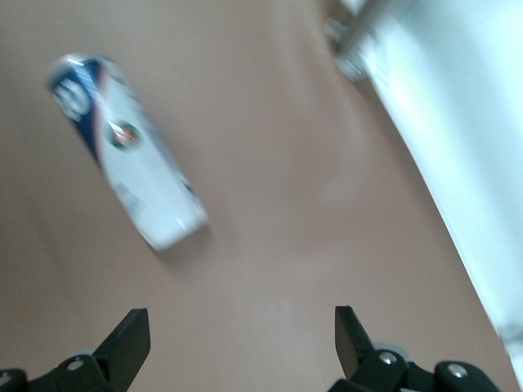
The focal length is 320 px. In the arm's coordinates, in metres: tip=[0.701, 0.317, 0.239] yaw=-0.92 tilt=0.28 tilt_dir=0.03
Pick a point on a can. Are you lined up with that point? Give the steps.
Can: pixel (93, 95)
Spot straight below the gripper: (222, 265)
Error right in the image ≈ -0.131 m
Error up in the image ≈ 0.179 m
Image right, in the arm's axes = (cos(yaw), sin(yaw)) = (cos(-0.92), sin(-0.92)) = (0.606, -0.796)
Image up, in the arm's axes = (-sin(yaw), cos(yaw)) = (0.796, 0.606)
Move = error right × image right + error up × image up = -0.131 × (0.606, -0.796) + 0.179 × (0.796, 0.606) = (0.063, 0.213) m
New position = tip + move = (0.701, 0.317) + (0.063, 0.213) = (0.764, 0.530) m
Length of the move = √(0.063² + 0.213²) = 0.222 m
Lined up (within 0.02 m)? 0.222 ≥ 0.02, so no
